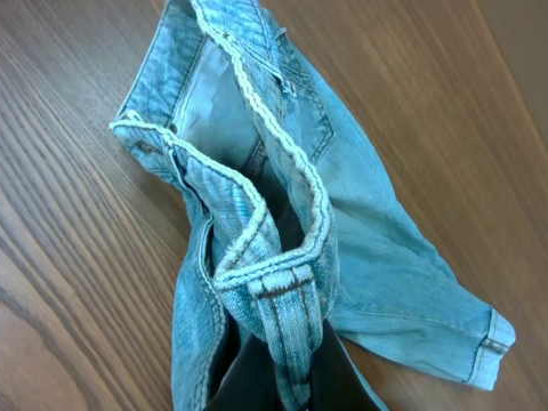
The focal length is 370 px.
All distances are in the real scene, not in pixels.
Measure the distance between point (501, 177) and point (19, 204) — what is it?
534 millimetres

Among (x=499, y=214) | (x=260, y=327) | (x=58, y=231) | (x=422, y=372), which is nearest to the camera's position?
(x=260, y=327)

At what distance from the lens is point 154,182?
332 mm

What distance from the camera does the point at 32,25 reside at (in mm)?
307

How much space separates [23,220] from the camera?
299 millimetres

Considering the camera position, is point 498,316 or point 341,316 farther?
point 498,316

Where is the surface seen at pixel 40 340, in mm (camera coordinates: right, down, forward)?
(-182, 106, 299)

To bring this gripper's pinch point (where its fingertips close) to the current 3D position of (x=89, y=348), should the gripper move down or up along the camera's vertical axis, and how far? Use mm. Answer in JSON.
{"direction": "down", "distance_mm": 83}

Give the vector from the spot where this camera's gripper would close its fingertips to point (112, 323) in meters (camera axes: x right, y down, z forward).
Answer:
(-0.139, 0.065, 0.221)

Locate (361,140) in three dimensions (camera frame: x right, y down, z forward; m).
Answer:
(0.093, -0.068, 0.388)

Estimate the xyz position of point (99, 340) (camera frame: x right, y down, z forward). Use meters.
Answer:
(-0.143, 0.111, 0.312)

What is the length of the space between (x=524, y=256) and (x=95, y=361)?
523 millimetres

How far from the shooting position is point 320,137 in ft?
1.227

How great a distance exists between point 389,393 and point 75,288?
335 millimetres

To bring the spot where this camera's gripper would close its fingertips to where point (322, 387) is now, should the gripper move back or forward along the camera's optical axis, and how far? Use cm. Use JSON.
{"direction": "back", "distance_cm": 3.2}

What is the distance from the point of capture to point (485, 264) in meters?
0.459

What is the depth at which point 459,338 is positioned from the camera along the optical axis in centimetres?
41.1

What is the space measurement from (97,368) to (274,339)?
11.51 inches

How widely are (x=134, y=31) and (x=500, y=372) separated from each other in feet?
1.879

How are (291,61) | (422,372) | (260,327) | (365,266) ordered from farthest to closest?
(422,372) → (365,266) → (291,61) → (260,327)

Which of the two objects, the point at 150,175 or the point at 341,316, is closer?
the point at 150,175

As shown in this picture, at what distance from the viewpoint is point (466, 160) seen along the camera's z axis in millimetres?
456

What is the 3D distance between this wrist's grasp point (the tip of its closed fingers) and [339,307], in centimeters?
29.5

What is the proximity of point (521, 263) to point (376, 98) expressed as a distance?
0.305 metres

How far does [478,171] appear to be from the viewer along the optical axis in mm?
463

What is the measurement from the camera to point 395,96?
424 mm

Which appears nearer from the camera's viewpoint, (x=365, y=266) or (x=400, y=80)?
(x=365, y=266)
